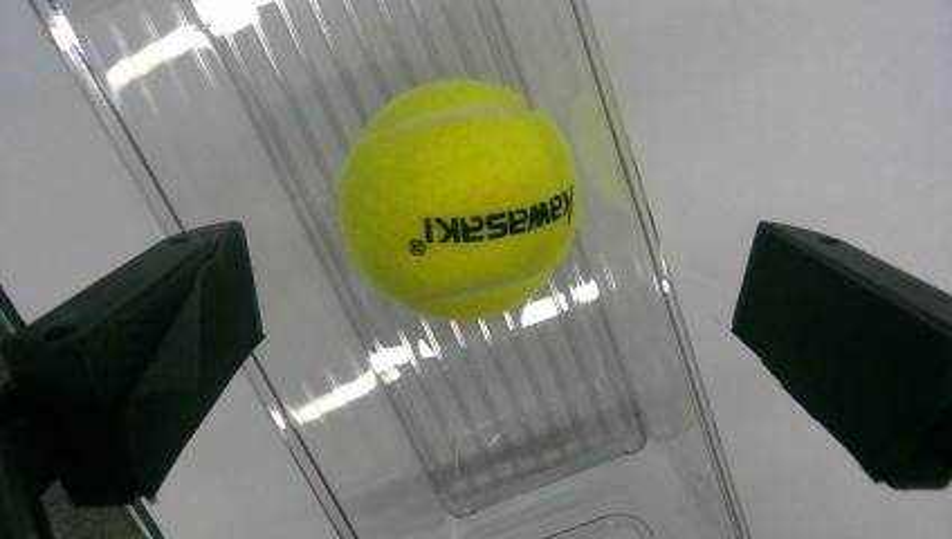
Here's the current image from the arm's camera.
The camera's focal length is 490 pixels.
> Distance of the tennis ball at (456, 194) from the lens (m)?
0.108m
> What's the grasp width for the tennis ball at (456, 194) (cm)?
5.8cm
